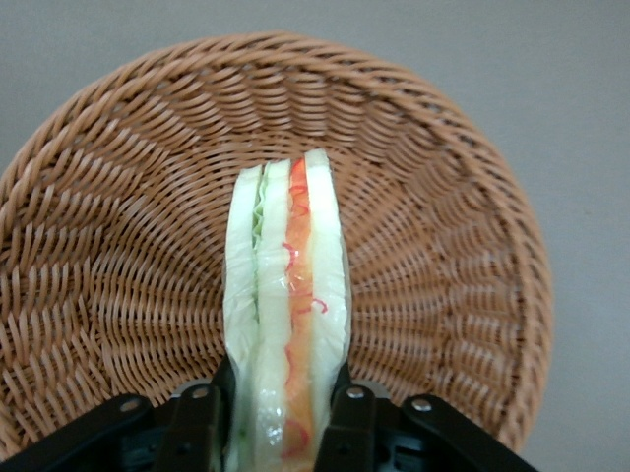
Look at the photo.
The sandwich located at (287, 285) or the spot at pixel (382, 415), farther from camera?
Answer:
The sandwich located at (287, 285).
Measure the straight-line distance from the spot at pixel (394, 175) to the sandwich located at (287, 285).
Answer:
About 0.114 m.
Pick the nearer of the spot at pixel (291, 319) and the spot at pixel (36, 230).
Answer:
The spot at pixel (291, 319).
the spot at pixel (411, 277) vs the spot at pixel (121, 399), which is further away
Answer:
The spot at pixel (411, 277).
